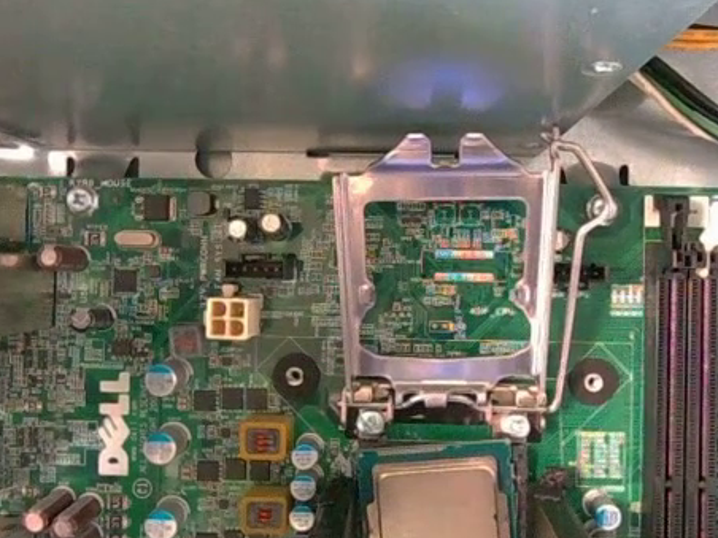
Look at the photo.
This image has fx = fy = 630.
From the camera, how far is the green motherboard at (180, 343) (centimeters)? Approximately 15.9 centimeters.
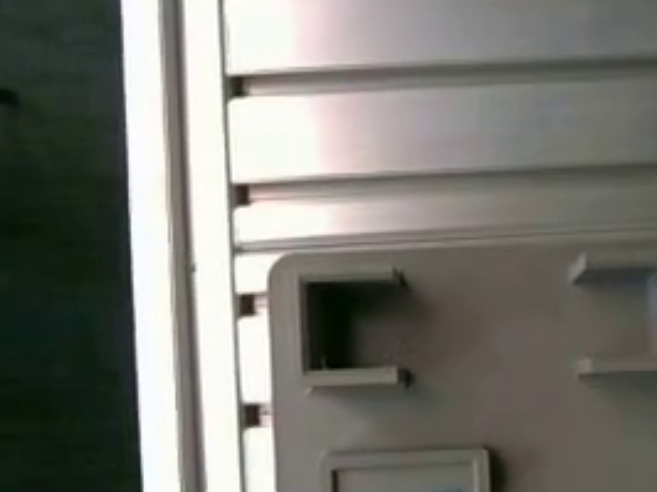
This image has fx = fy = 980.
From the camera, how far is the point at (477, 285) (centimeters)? Approximately 34.8 centimeters.
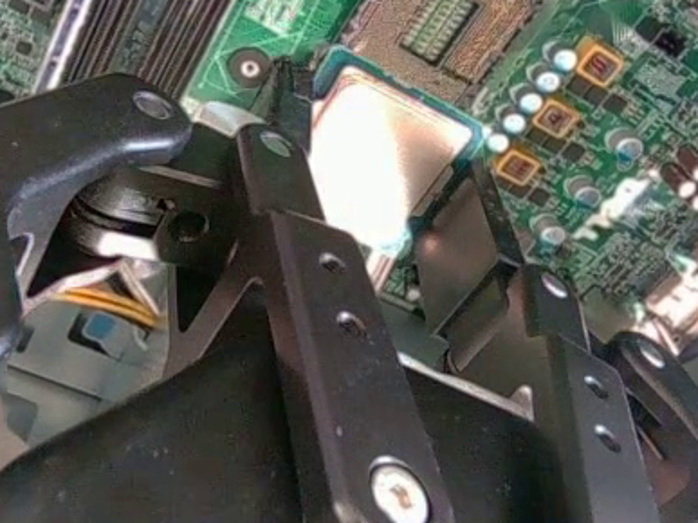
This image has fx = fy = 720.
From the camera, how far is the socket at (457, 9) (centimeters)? Approximately 18.6 centimeters.
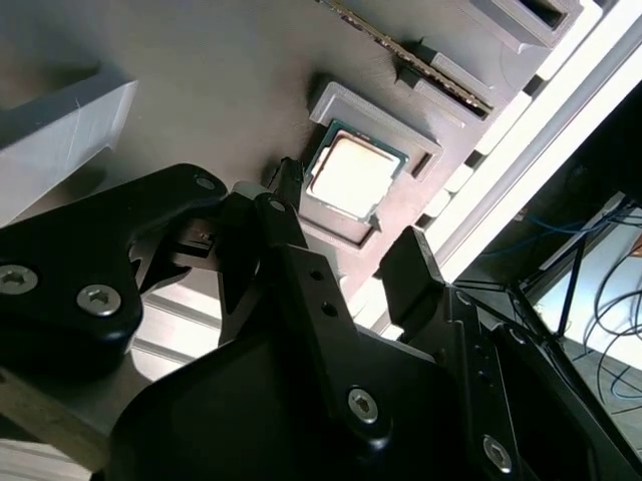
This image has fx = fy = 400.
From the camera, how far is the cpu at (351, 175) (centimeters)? Approximately 17.3 centimeters.
